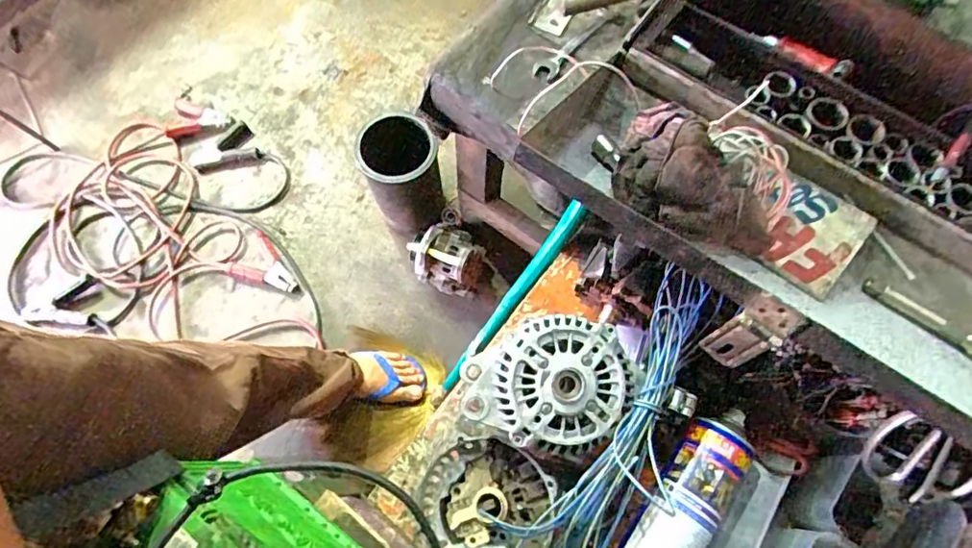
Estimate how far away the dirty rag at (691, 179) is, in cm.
49.9
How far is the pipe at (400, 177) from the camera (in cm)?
113.1
